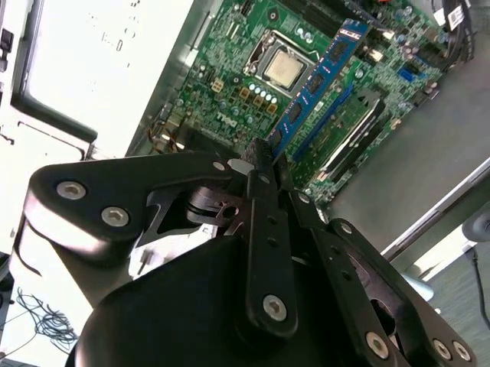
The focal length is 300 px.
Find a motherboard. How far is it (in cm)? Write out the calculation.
Position in the image: (264, 49)
Opposite edges: (204, 37), (402, 117)
Span in pixels = sqrt((402 - 204)^2 + (117 - 37)^2) = 214 px
True span: about 24.6 cm
Distance = focal length * true span / span in pixels = 300 * 24.6 / 214 = 34.5 cm
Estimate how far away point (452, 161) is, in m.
0.28
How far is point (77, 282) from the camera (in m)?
0.07
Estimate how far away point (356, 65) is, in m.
0.33
